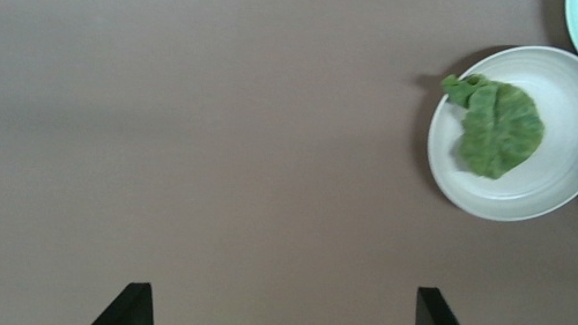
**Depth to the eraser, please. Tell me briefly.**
I can't find the eraser in this picture.

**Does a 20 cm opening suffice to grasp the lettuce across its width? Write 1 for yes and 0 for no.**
1

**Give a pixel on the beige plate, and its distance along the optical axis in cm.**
570,100, 48.7 cm

